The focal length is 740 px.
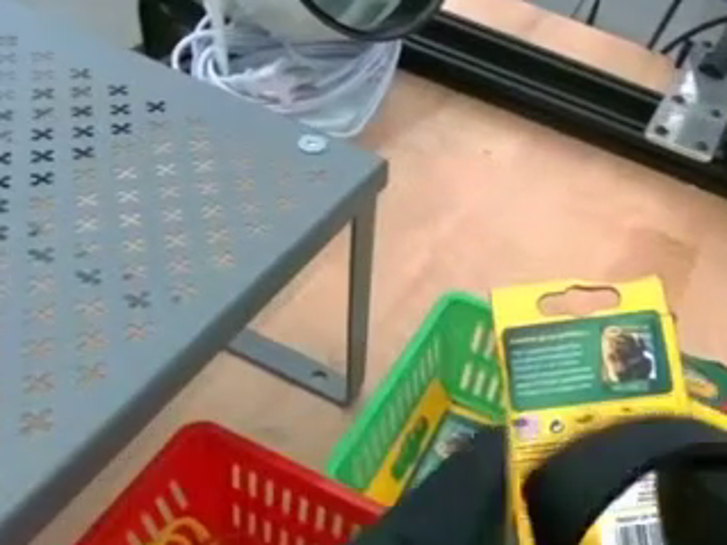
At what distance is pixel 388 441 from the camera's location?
11.77 inches

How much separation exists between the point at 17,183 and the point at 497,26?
490 mm

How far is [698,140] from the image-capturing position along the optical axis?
49.4cm

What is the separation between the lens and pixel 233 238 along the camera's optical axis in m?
0.224

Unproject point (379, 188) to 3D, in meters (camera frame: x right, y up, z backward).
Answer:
(0.007, 0.029, -0.265)

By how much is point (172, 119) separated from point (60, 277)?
77mm

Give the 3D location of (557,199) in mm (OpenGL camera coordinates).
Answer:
(127, 49, -476)

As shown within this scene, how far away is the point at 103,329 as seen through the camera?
197 millimetres

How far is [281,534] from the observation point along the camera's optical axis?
27.0 cm

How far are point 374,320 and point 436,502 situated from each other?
0.314 metres

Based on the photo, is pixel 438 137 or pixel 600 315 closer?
pixel 600 315

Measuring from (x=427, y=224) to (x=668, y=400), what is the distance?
217 mm

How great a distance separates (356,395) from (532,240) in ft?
0.528

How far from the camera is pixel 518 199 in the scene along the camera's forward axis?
474mm

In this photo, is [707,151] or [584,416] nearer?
[584,416]

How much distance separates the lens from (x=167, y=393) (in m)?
0.192

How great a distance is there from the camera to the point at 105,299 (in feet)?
0.668

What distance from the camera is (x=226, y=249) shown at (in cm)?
22.1

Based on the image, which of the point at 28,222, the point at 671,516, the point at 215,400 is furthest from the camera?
the point at 215,400

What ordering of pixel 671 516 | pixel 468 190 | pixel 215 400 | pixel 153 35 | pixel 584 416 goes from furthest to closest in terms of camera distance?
pixel 153 35
pixel 468 190
pixel 215 400
pixel 584 416
pixel 671 516

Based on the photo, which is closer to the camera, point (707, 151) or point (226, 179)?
point (226, 179)

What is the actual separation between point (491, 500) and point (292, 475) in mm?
186

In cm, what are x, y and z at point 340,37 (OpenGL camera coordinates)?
(-1.0, 13.0, -43.1)
